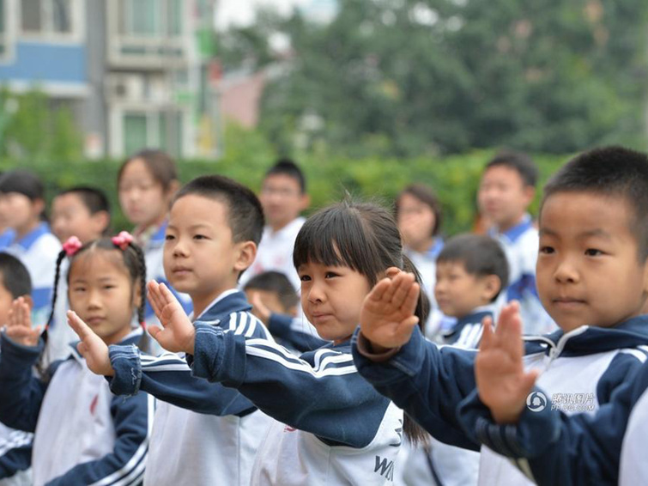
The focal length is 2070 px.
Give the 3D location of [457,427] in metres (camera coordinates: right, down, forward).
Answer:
(0.30, 0.41, 4.66)

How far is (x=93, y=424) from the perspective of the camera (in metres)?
7.25

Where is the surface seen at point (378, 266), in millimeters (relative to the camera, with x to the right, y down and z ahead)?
(152, 66, 5804)

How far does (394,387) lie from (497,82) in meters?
48.9

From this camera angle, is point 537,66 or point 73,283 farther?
point 537,66

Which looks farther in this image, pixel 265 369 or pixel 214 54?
pixel 214 54

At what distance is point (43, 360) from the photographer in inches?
328

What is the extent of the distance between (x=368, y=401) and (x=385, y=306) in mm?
1434

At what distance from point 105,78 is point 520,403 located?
5351 centimetres

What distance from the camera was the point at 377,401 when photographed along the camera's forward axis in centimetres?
565

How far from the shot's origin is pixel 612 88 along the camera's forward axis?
187 feet

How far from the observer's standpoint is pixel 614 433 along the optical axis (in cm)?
413

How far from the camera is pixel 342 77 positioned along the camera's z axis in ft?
177

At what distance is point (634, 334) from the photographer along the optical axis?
4946mm

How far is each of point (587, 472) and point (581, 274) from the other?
2.53 ft

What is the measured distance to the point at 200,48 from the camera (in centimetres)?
5720

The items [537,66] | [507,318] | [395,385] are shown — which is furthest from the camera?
[537,66]

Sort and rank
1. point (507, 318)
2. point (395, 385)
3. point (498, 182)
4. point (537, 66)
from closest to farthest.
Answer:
point (507, 318) < point (395, 385) < point (498, 182) < point (537, 66)

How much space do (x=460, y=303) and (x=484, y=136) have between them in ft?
144

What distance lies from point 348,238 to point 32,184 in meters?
8.41

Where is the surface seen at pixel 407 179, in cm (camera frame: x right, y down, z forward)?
(124, -95, 3085)

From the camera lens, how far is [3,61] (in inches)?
2035

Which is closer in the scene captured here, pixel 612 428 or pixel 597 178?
pixel 612 428
